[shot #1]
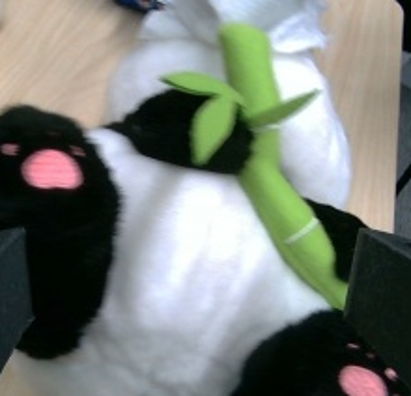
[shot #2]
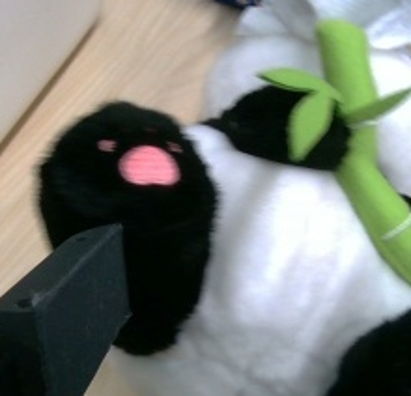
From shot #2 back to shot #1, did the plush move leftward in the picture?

Yes

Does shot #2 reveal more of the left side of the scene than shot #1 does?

Yes

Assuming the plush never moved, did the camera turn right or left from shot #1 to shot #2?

Left

